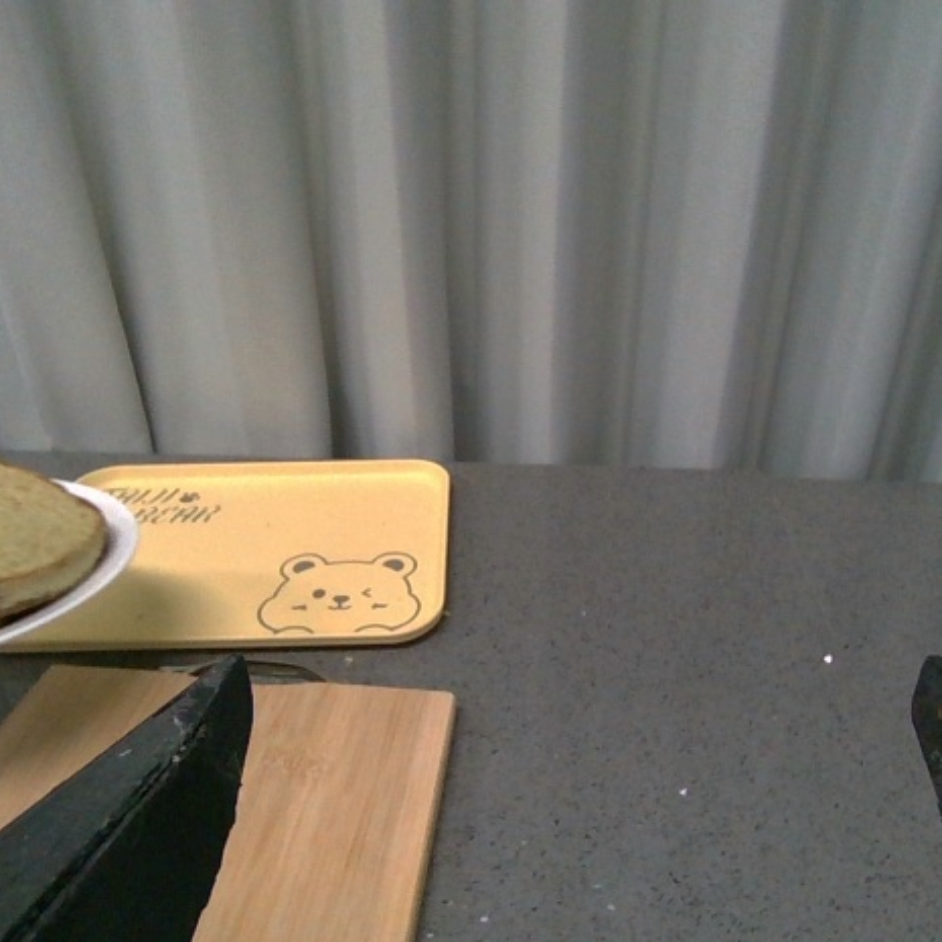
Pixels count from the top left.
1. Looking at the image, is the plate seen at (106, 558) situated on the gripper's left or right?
Left.
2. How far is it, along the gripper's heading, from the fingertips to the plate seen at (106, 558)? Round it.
28 centimetres.
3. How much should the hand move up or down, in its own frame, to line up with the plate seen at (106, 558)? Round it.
Down 17 centimetres.
